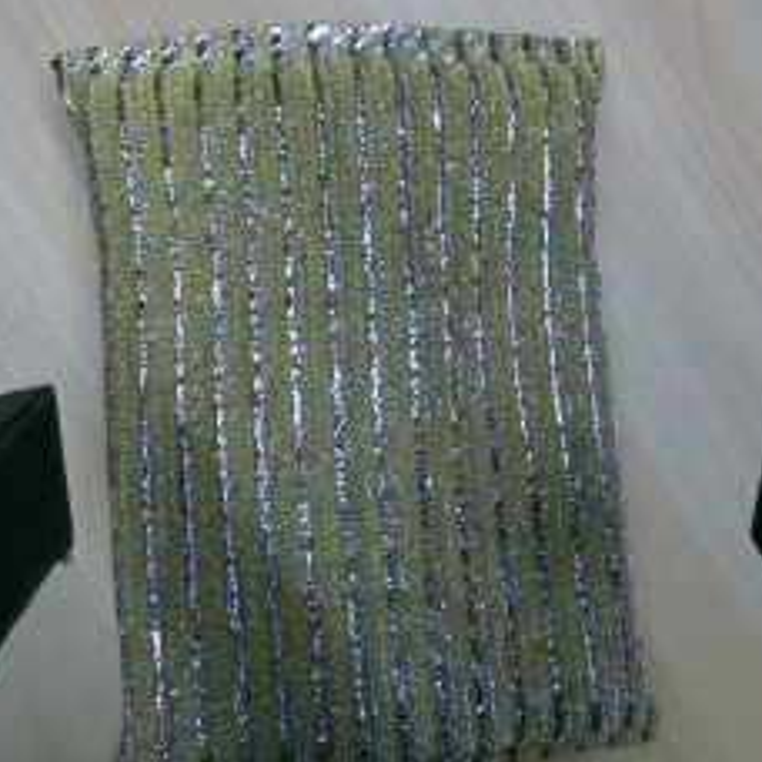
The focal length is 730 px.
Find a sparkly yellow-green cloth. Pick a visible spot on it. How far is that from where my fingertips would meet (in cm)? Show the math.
Where the fingertips would meet: at (403, 409), depth ≈ 11.2 cm
Sparkly yellow-green cloth: at (375, 596), depth ≈ 12.8 cm
Ahead = object depth − fingertip depth = 12.8 − 11.2 = 1.6 cm
Right of the fingertips ≈ -0.4 cm
Down from the fingertips ≈ 3.4 cm
Total distance = √(ahead² + right² + down²) = √(1.6² + (-0.4)² + 3.4²) = 3.8 cm
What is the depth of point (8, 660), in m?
0.13
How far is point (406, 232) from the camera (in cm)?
13.6
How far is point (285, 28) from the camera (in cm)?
13.6
